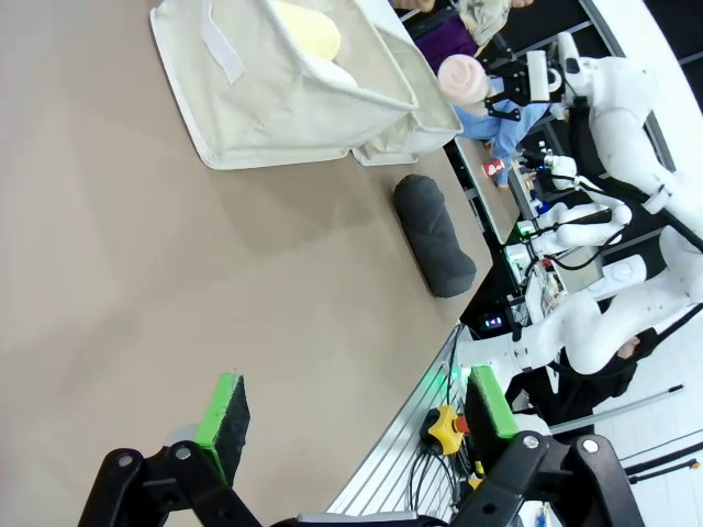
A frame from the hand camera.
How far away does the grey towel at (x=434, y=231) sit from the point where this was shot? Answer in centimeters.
Measured from the camera, the grey towel at (x=434, y=231) is 62.3 cm away.
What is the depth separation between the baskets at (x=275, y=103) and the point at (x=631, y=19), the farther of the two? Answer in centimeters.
From the camera, the point at (x=631, y=19) is more distant than the baskets at (x=275, y=103) by 249.5 cm.
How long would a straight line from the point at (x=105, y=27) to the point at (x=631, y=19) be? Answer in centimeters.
The point at (x=631, y=19) lies at a distance from the point at (x=105, y=27) of about 471.1 cm.
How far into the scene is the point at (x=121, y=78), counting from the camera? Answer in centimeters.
In camera coordinates, the point at (x=121, y=78) has a depth of 28.9 cm.
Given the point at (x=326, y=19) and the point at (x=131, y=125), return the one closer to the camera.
For the point at (x=326, y=19) versus the point at (x=131, y=125), closer to the camera is the point at (x=131, y=125).
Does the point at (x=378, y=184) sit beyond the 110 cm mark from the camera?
No.
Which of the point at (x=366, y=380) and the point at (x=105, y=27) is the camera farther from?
Between the point at (x=366, y=380) and the point at (x=105, y=27), the object deeper in the scene is the point at (x=366, y=380).
